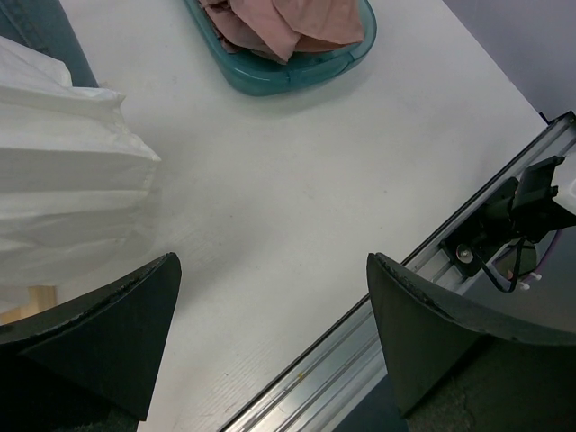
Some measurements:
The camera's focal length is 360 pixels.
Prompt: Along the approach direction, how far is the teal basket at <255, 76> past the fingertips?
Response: 13.0 in

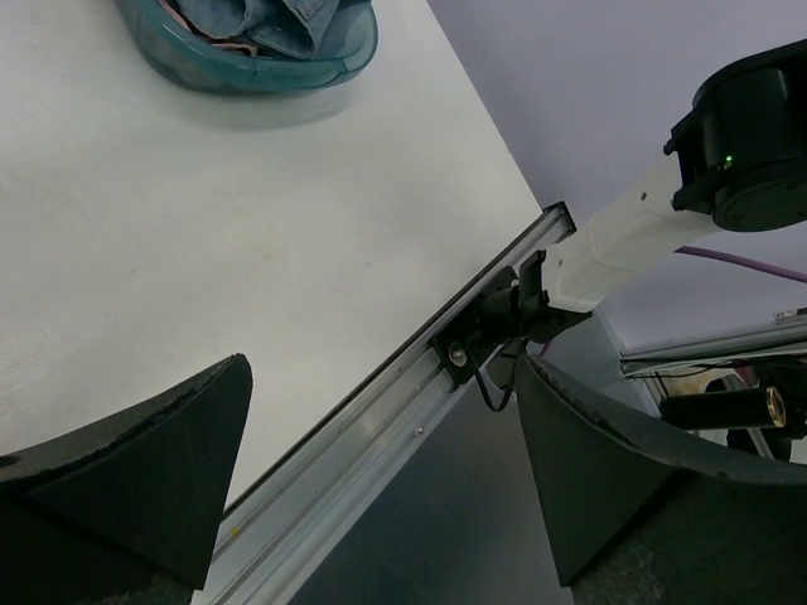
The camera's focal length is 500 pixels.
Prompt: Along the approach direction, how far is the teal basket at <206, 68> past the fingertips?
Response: 12.1 in

